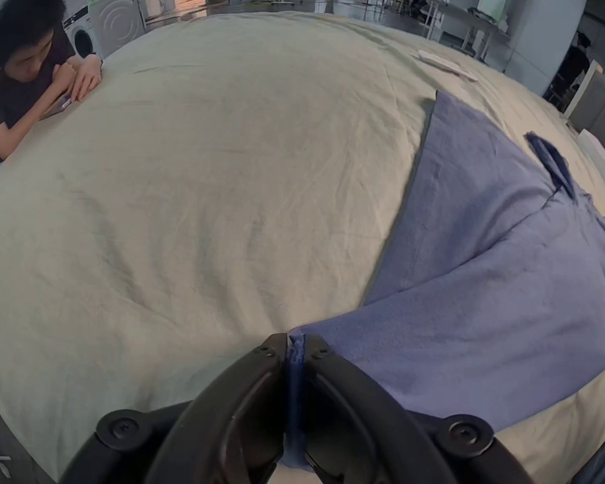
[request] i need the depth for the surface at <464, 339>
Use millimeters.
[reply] The camera is 122 mm from the surface at <464, 339>.
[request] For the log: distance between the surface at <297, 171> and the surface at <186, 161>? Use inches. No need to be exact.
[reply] I'd say 4 in.
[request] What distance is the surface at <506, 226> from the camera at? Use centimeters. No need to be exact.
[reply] Close to 17 cm.
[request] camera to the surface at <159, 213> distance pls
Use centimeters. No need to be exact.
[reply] Estimated at 15 cm.
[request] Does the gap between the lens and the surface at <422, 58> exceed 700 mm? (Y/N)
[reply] N
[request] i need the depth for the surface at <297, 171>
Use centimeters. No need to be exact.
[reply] About 17 cm.
